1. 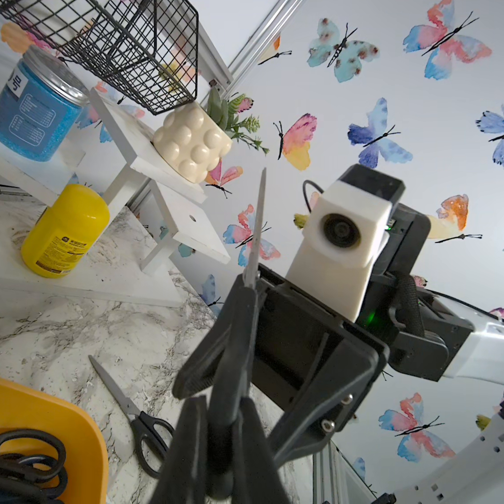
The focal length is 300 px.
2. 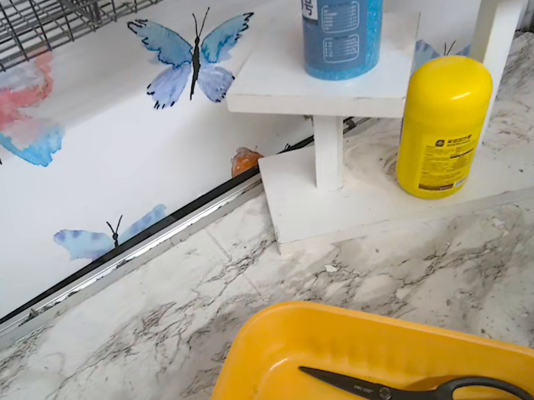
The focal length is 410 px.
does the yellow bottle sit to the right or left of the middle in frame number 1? left
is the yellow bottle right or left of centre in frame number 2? right
